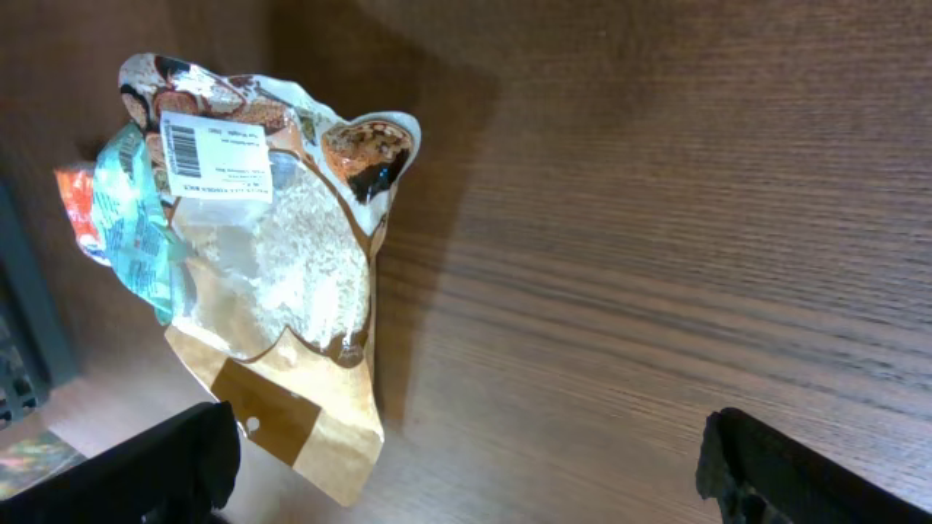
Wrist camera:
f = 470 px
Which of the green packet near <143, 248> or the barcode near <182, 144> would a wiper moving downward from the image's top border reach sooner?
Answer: the barcode
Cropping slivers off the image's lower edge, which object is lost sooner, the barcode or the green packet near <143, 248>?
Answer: the green packet
